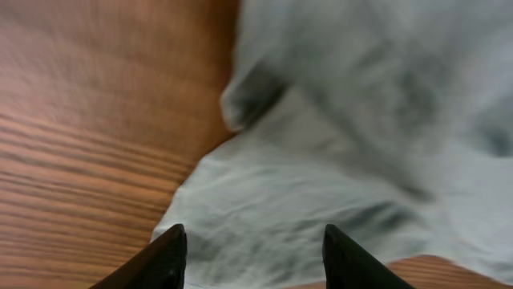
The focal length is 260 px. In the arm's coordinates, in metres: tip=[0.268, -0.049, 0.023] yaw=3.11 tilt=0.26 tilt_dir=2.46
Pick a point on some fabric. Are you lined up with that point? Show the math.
Fabric: at (367, 97)
Going straight down, the gripper lands at: (238, 169)
Error right in the picture ≈ 0.060 m
Error up in the picture ≈ 0.034 m
Picture right, in the arm's axes = (cos(yaw), sin(yaw)) = (cos(3.11), sin(3.11)) = (-1.000, 0.032)
Picture up, in the arm's axes = (-sin(yaw), cos(yaw)) = (-0.032, -1.000)
Move = error right × picture right + error up × picture up = 0.060 × (-1.000, 0.032) + 0.034 × (-0.032, -1.000) = (-0.061, -0.032) m
Goal = tip + move = (0.268, -0.049) + (-0.061, -0.032) = (0.207, -0.081) m
Distance to move = √((-0.061)² + (-0.032)²) = 0.069 m
Lined up (within 0.02 m)? 0.069 ≥ 0.02, so no
